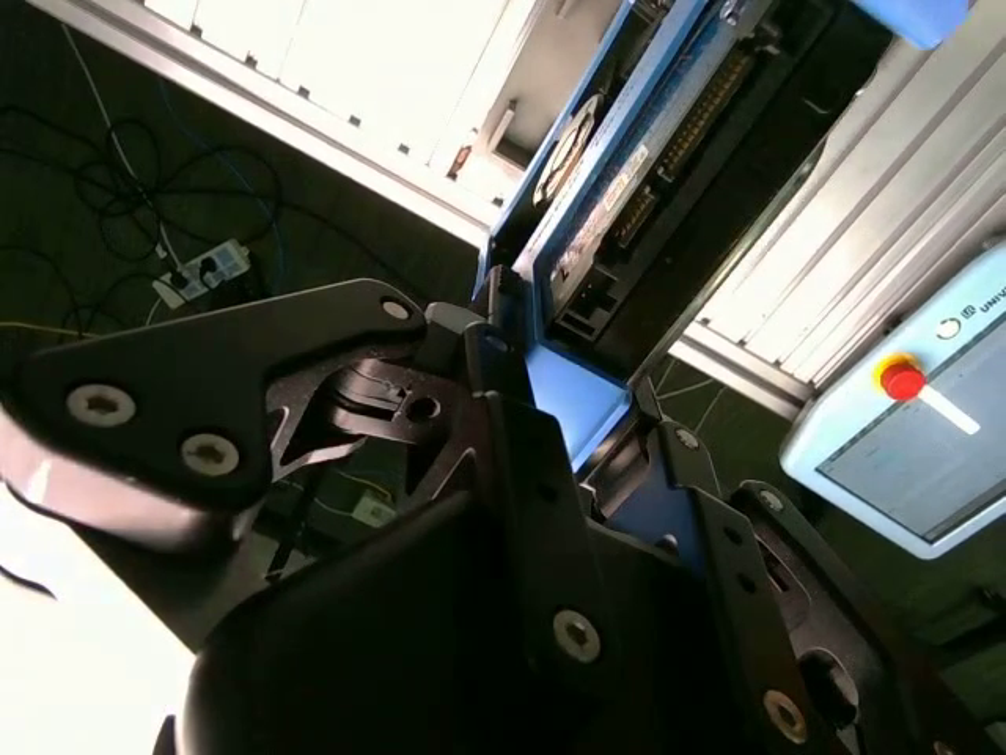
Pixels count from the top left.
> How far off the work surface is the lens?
47.7 cm
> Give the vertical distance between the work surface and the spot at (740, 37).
34.9 cm
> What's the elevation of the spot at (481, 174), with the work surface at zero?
0.0 cm
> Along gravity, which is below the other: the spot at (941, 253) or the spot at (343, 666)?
The spot at (941, 253)
